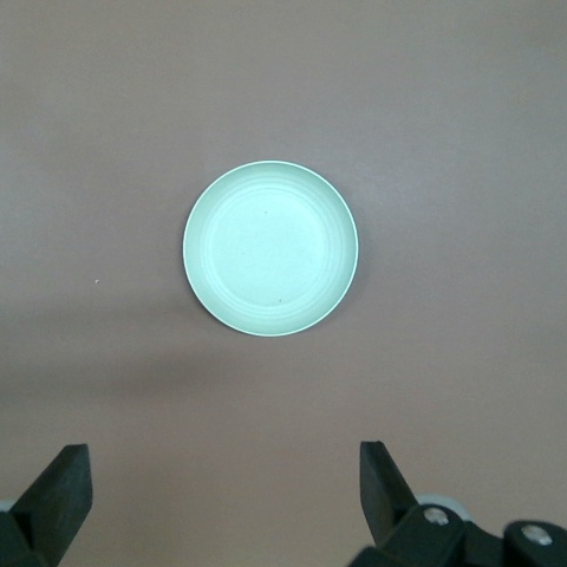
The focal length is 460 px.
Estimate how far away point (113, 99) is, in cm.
59.8
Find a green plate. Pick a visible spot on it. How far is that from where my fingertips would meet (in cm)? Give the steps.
Where the fingertips would meet: pixel (225, 451), depth ≈ 16.4 cm
Green plate: pixel (269, 233), depth ≈ 60.9 cm
Forward = object depth - fingertip depth = 60.9 - 16.4 = 44.5 cm
Right of the fingertips ≈ 3.0 cm
Down from the fingertips ≈ -12.9 cm
Straight-line distance = √(forward² + right² + down²) = √(44.5² + 3.0² + (-12.9)²) = 46.4 cm
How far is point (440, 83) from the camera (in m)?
0.592
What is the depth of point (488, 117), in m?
0.595
